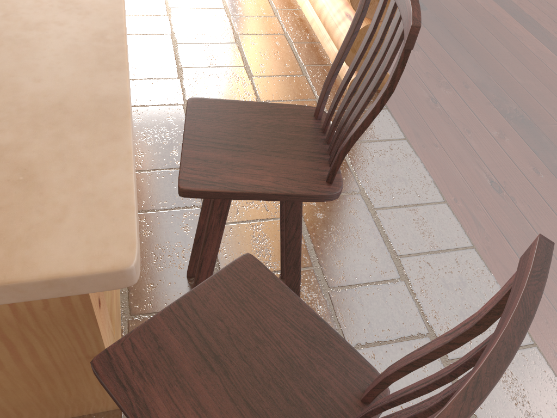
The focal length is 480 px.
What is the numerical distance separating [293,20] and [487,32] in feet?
5.38

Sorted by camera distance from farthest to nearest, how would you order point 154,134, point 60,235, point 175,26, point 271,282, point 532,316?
point 175,26 → point 154,134 → point 271,282 → point 60,235 → point 532,316

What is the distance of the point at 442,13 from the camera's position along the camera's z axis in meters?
4.14

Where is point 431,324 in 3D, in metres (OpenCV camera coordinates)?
(0.64, 0.48, 2.01)

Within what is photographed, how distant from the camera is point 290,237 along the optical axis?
145 cm

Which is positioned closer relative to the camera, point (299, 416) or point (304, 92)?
point (299, 416)

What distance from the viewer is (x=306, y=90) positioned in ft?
10.1

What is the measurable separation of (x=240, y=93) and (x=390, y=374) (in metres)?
2.43

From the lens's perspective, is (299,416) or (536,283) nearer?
(536,283)

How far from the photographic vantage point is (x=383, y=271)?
7.10ft

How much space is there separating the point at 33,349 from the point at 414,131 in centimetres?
237

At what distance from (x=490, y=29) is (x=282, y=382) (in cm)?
405

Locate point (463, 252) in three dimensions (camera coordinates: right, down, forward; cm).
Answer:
(88, 21, 230)

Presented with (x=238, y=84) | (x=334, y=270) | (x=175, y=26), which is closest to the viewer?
(x=334, y=270)

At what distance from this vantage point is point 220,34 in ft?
11.3

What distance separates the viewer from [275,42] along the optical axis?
345cm

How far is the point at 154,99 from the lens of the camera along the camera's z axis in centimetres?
282

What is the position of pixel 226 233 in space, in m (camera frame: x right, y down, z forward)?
(-0.24, 0.11, 2.21)

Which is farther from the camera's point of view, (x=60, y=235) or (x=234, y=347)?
(x=234, y=347)

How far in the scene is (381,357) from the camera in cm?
188

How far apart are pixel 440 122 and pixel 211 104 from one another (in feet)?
6.60

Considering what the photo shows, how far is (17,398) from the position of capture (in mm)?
1409

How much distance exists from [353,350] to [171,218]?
1.45 meters
